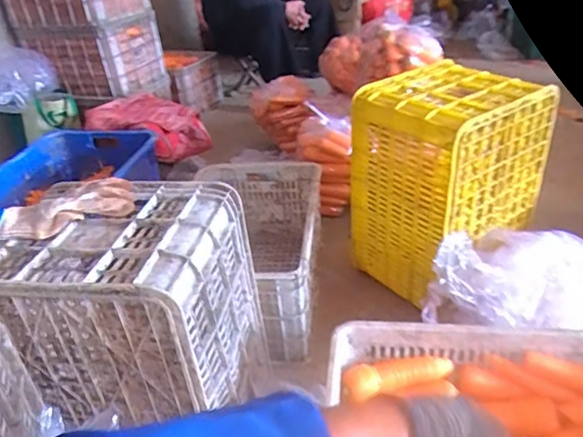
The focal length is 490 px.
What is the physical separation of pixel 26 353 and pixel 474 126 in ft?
2.787

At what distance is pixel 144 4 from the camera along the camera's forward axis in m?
1.939

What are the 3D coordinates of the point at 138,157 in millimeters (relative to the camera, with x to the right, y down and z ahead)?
(-472, -188, 1523)

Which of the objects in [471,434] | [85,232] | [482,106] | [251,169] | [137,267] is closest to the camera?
[471,434]

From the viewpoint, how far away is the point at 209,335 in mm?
694

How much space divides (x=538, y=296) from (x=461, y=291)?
0.476ft

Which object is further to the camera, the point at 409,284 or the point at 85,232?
the point at 409,284

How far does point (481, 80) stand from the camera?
1.159 m

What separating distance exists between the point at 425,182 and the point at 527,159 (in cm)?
27.2

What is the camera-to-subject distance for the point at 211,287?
28.02 inches

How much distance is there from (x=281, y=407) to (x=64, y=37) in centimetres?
197.4

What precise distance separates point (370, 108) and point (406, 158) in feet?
0.473

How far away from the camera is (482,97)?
3.468ft

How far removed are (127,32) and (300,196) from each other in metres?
1.056

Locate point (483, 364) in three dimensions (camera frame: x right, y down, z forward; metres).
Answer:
(0.322, 0.245, 0.826)

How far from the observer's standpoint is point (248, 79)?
279.5 centimetres

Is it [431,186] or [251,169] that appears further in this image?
[251,169]

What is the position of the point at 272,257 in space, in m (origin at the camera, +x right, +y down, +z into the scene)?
(-0.058, 0.120, 1.492)

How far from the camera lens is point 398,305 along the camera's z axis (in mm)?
1334

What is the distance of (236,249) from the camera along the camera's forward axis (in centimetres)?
81.5

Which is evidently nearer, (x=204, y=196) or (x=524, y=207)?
(x=204, y=196)

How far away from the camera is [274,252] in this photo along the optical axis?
58.97 inches

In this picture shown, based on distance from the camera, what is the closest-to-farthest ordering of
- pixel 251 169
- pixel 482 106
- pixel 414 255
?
pixel 482 106 → pixel 414 255 → pixel 251 169
